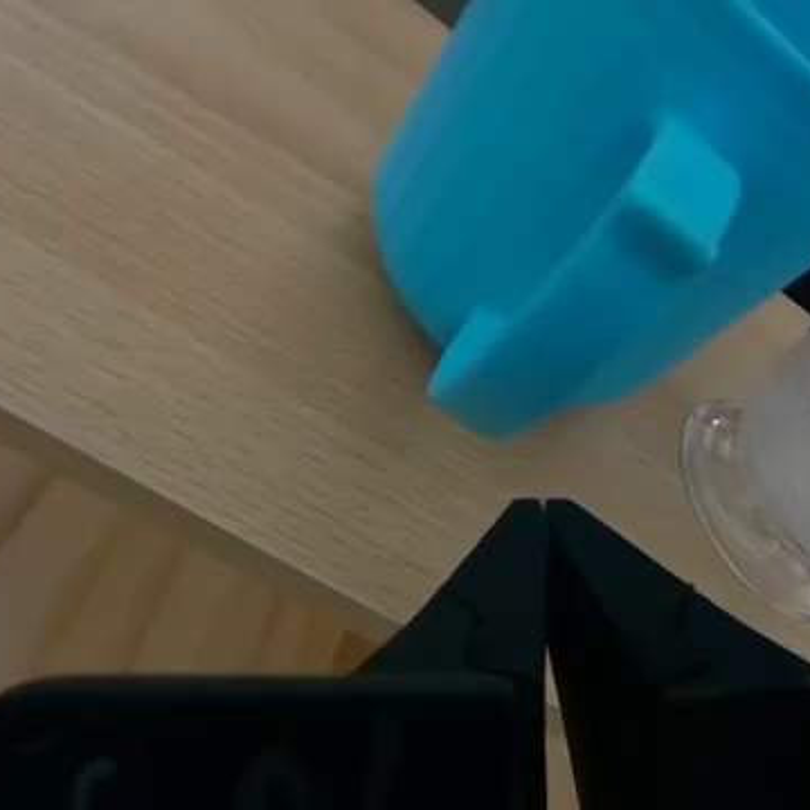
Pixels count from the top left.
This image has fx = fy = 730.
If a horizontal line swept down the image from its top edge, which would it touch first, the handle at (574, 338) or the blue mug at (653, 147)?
the blue mug
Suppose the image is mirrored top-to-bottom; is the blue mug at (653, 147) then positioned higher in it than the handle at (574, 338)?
no
